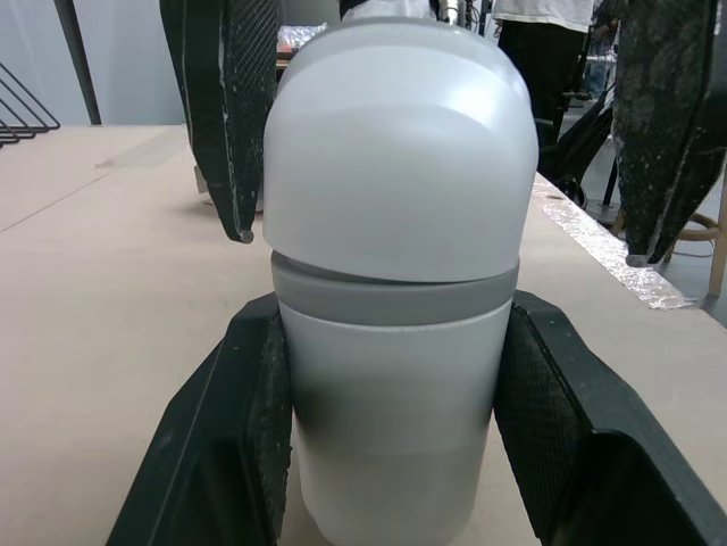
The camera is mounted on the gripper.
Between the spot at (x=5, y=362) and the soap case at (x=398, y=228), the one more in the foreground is the soap case at (x=398, y=228).
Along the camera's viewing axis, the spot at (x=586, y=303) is 21.3 centimeters out.
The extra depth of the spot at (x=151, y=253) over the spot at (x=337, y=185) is 18.5 centimeters.
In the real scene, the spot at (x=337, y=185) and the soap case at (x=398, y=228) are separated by 1.0 centimeters, point to point.
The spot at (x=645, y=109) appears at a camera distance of 7.8 centimeters.
